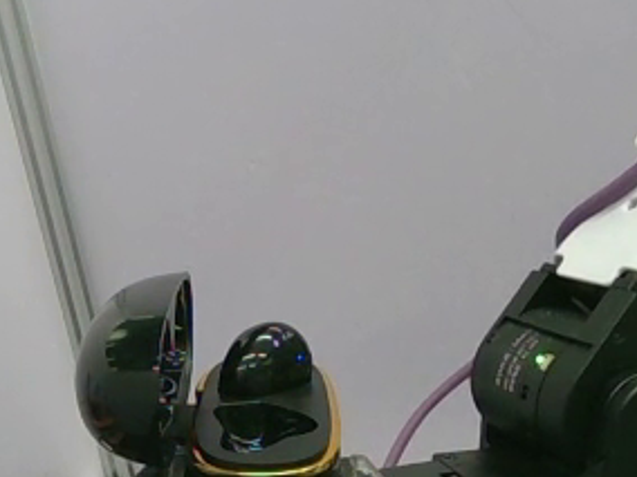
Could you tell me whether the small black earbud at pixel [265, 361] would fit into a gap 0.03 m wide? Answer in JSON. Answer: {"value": true}
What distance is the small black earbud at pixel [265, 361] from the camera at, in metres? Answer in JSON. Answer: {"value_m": 0.138}
